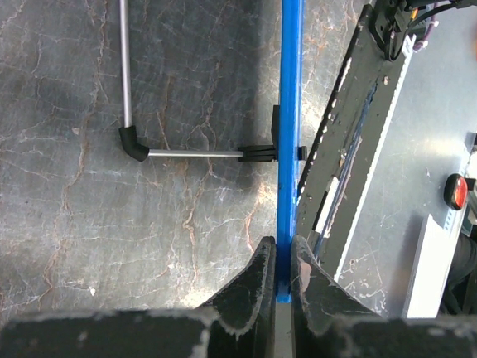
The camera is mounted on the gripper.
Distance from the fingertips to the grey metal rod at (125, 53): 175 millimetres.
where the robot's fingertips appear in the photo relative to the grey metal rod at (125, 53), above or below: Below.
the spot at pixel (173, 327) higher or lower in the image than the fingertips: Lower.
